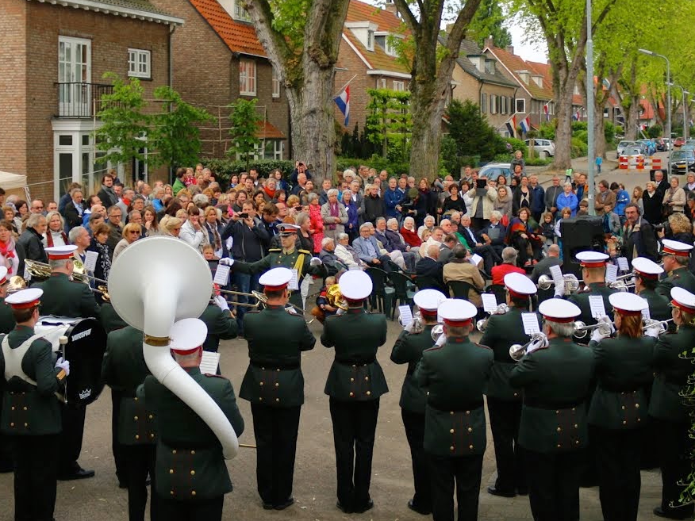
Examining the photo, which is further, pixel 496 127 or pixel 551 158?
pixel 496 127

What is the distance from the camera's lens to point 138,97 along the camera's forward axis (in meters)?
27.3

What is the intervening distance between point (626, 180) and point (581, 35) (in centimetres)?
887

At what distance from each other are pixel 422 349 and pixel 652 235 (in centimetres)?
1010

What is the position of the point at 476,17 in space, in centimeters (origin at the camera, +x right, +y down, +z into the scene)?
(521, -983, 4215)

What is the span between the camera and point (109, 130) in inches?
1074

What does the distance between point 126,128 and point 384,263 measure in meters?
13.1

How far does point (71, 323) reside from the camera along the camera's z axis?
8608 millimetres

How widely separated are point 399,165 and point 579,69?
13229mm

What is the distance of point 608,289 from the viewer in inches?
393

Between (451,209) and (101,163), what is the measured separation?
13121 millimetres

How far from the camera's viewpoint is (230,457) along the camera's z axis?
258 inches

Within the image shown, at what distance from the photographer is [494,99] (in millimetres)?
79579

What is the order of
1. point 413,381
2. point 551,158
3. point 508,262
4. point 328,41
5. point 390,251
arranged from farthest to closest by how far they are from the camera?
1. point 551,158
2. point 328,41
3. point 390,251
4. point 508,262
5. point 413,381

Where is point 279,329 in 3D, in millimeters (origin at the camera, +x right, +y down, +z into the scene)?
(-559, 564, 8548)

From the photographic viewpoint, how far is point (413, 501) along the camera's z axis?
8.92 meters

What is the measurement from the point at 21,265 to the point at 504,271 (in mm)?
6084

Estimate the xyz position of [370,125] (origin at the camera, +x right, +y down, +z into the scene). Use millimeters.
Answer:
(1015, -5906, 45448)

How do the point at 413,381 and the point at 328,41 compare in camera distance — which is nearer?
the point at 413,381

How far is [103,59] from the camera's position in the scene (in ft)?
99.0

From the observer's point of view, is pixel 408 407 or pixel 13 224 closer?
pixel 408 407

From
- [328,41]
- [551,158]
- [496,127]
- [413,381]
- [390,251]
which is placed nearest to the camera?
[413,381]

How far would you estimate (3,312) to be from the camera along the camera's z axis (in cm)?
863
